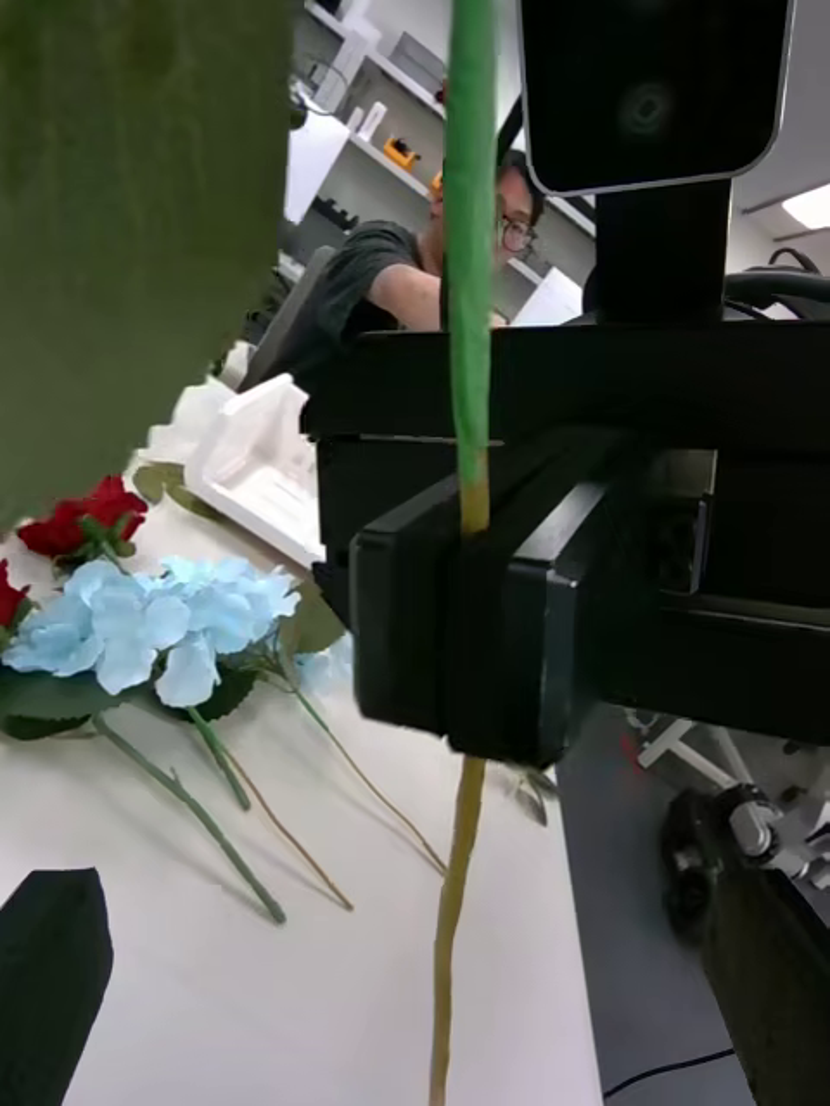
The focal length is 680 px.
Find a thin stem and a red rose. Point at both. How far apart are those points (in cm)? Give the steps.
Thin stem: pixel (232, 757), depth ≈ 50.2 cm
Red rose: pixel (111, 502), depth ≈ 55.1 cm
Gap across the image ≈ 22.4 cm
Depth gap = 55.1 − 50.2 = 4.9 cm
Distance = √(gap across the image² + depth gap²) = √(22.4² + 4.9²) = 22.9 cm
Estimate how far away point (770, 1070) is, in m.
0.09
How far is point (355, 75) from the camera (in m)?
4.98
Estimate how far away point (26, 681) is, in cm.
38.7
